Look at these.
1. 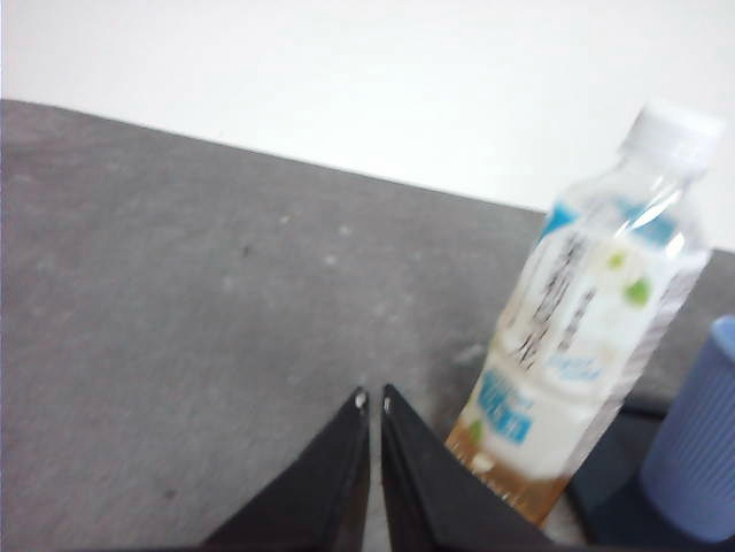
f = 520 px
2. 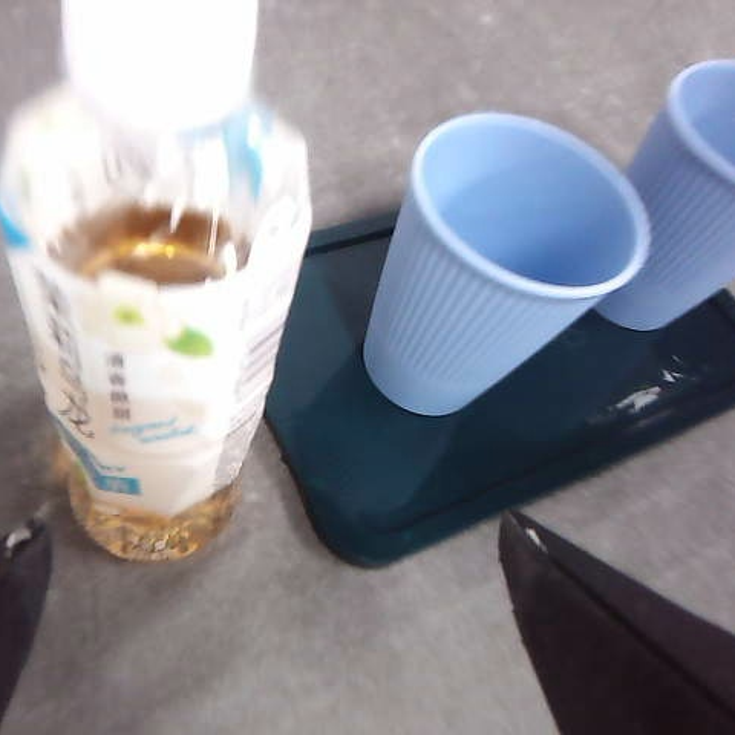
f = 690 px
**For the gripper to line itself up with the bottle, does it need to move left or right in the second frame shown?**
Left

